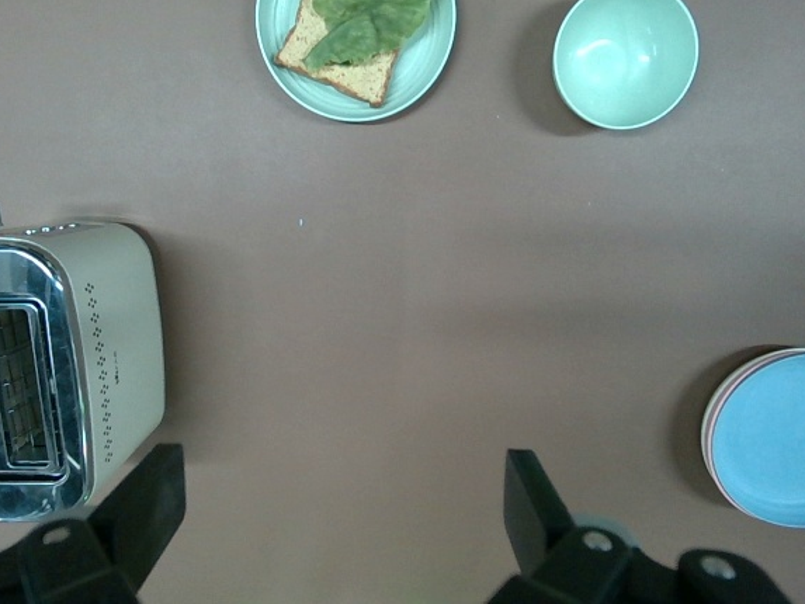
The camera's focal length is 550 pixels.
How much should the hand move in the plane perpendicular to the gripper's axis to point right at the toaster? [cm]
Answer: left by 25.0, up by 1.4
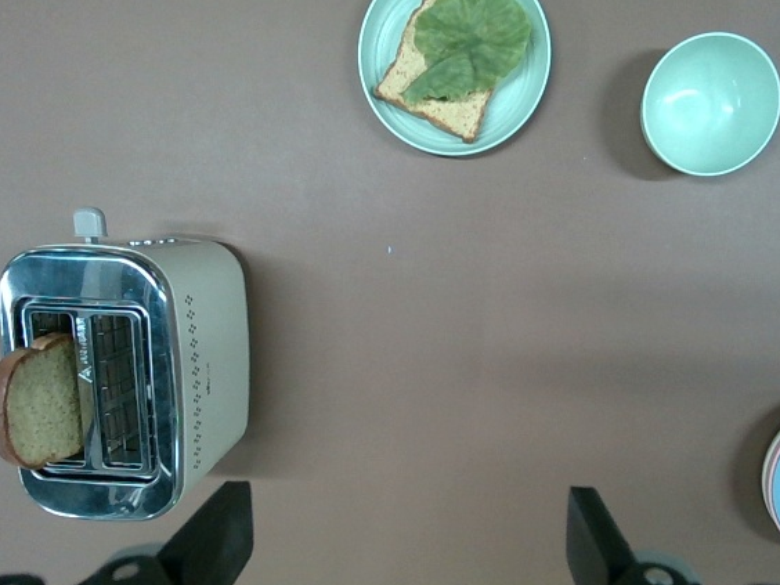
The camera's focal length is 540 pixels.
How much should the hand move in the plane perpendicular to the gripper's axis to point right at the toaster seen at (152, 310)? [cm]
Answer: left by 23.4, up by 3.9
